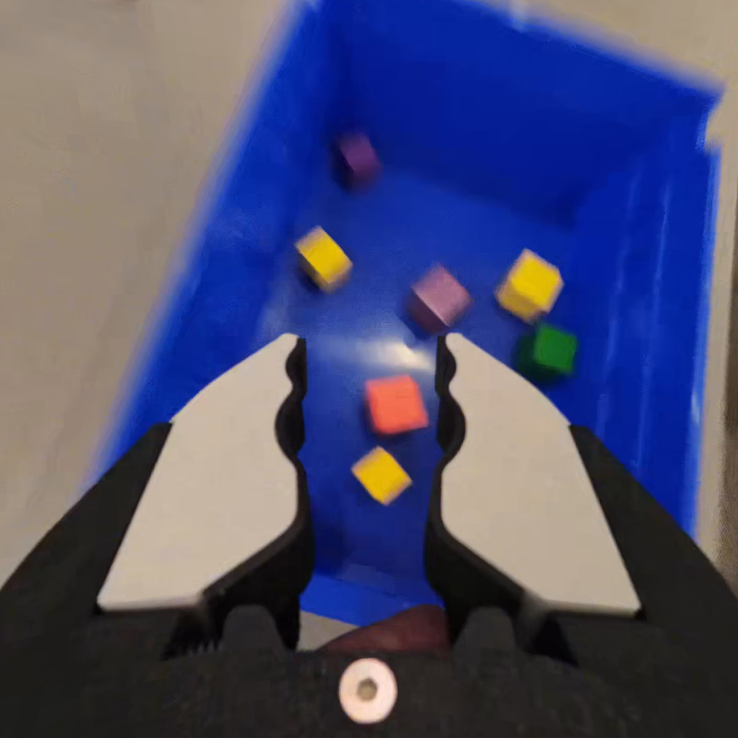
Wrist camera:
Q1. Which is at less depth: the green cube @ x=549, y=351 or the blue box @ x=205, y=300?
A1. That's the blue box.

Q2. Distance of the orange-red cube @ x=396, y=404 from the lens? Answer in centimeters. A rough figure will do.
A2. 25 centimeters from the camera.

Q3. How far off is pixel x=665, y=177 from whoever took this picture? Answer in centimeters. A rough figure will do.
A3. It's roughly 25 centimeters from the lens.

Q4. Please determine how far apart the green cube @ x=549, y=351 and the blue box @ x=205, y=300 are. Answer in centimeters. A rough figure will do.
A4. ~19 centimeters

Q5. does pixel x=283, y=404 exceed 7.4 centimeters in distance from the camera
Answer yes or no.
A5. yes

